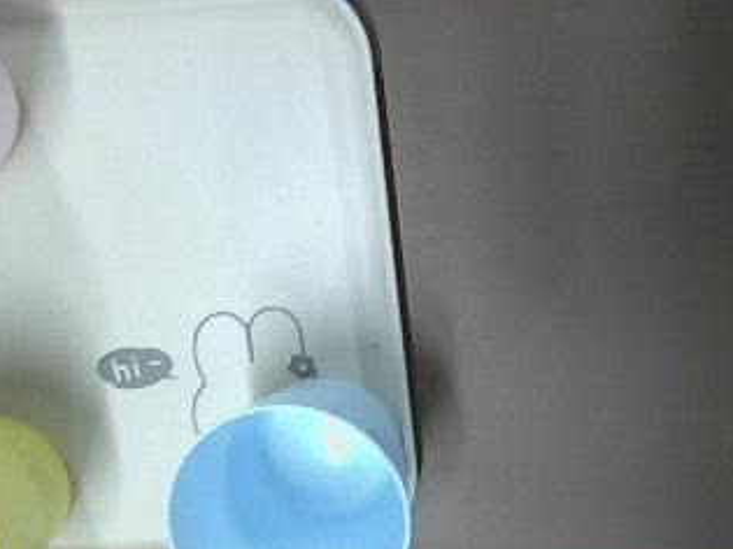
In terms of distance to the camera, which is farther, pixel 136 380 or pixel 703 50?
pixel 136 380

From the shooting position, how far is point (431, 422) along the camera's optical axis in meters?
0.418

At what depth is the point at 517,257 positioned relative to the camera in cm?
40.5

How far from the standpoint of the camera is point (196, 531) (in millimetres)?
360

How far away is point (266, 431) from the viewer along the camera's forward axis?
42.1cm

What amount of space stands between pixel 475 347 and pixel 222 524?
0.114 meters

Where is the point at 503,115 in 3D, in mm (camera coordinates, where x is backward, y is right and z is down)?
(-398, 50, -59)

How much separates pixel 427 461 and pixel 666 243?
0.413ft

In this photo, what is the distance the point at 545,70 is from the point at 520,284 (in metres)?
0.079

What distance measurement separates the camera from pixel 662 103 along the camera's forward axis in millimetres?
390

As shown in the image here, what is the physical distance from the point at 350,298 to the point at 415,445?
0.062 meters

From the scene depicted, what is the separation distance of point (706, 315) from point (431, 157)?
12.0cm

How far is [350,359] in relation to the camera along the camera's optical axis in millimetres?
417

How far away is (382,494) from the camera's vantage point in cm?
41.4

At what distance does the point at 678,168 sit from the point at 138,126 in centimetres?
19.9

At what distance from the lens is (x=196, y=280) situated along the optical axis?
420 millimetres

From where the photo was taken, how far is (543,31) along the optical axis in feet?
1.289

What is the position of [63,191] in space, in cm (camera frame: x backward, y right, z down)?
(-42.1, -11.0, -3.0)

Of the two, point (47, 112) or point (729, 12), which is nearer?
point (729, 12)

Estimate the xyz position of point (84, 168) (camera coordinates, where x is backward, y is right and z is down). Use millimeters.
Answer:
(-419, -102, -38)
